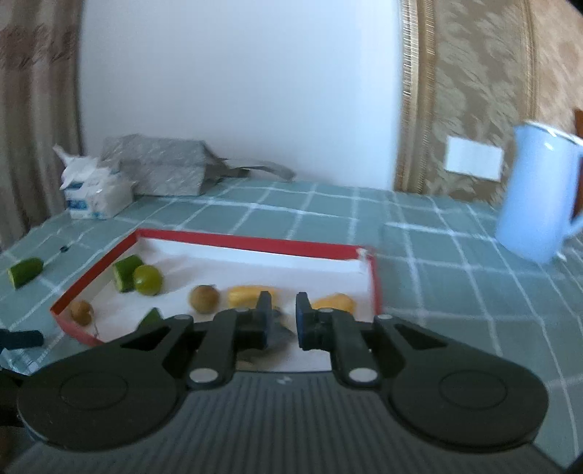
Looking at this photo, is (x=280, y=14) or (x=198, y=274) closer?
(x=198, y=274)

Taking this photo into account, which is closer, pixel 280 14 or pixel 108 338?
pixel 108 338

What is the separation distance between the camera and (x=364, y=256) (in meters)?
0.302

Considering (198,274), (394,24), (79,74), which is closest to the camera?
(198,274)

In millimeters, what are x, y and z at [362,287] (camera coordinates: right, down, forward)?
(88, 62, 290)

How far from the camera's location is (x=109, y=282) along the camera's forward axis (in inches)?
11.48

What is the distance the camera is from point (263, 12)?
59.1cm

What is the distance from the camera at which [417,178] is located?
24.17 inches

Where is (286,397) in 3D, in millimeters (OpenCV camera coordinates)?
(1, 35, 49)

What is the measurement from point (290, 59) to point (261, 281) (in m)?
0.634

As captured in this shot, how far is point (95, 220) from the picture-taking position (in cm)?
45.8

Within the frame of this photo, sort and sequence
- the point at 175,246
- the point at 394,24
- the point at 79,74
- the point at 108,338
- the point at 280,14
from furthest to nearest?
the point at 79,74, the point at 280,14, the point at 394,24, the point at 175,246, the point at 108,338

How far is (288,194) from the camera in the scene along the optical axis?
55.4 cm

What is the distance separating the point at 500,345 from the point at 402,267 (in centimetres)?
16.7

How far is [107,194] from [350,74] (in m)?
0.655

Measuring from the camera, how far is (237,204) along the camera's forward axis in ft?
1.663

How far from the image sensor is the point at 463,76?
47.3 centimetres

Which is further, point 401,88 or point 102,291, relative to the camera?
point 401,88

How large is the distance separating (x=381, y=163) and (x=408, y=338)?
72.0 cm

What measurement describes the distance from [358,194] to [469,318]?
1.219 ft

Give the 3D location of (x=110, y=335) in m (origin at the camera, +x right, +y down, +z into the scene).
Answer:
(-0.173, 0.105, 0.219)

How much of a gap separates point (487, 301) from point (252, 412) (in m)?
0.340

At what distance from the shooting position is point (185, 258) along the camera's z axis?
0.342m
